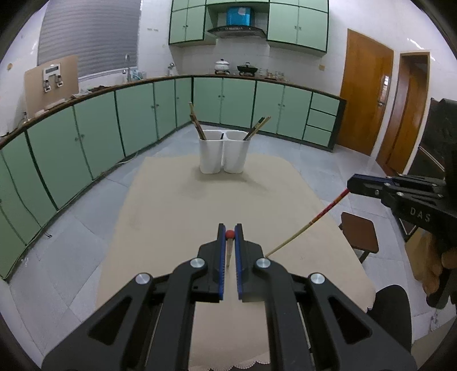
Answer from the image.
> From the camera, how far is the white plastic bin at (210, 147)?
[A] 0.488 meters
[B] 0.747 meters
A
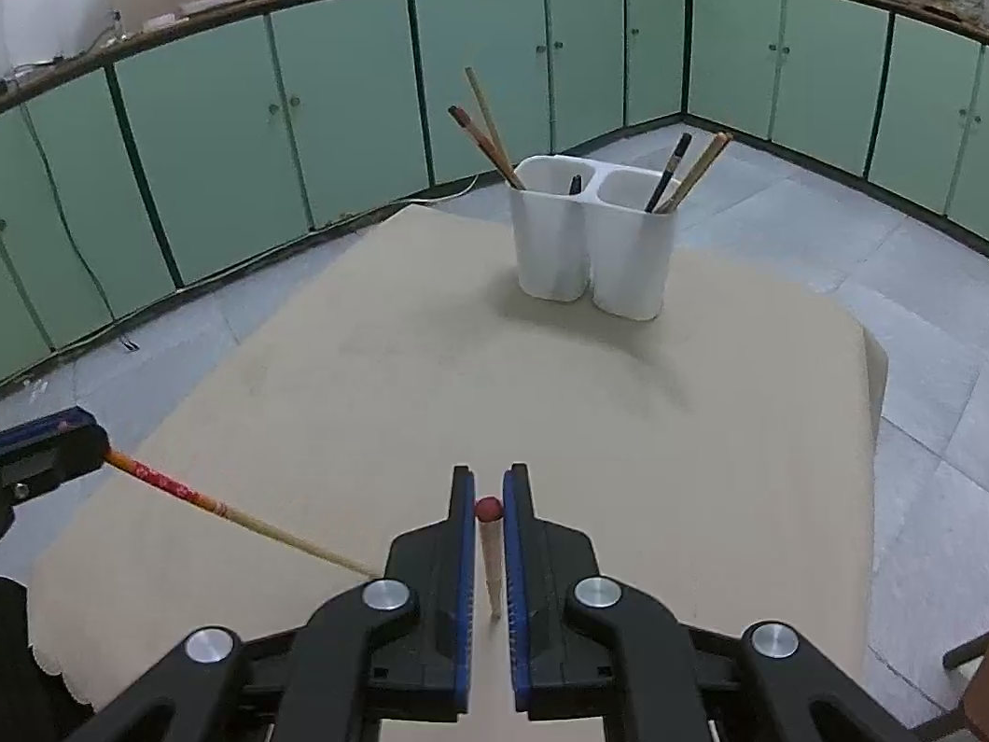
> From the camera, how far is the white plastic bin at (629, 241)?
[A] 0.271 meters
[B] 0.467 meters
B
